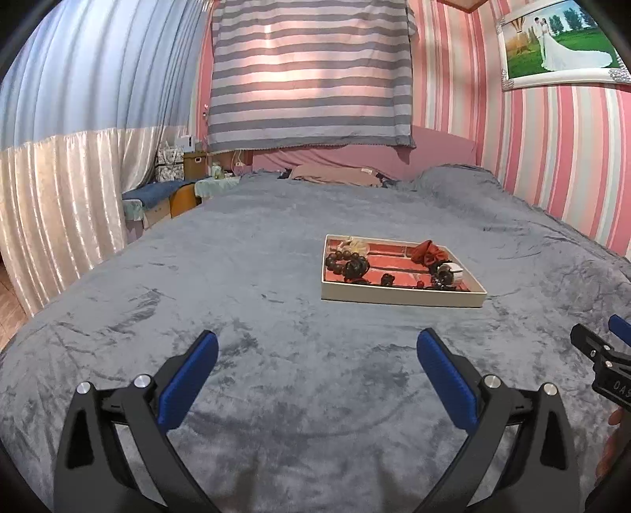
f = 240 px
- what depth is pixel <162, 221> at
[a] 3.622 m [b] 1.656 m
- b
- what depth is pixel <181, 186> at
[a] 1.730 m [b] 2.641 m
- a
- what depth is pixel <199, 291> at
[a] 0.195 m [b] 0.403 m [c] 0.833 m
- b
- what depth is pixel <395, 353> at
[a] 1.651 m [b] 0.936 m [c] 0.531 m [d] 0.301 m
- d
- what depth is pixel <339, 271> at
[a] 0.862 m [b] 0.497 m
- b
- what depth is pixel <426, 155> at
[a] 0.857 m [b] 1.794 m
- b
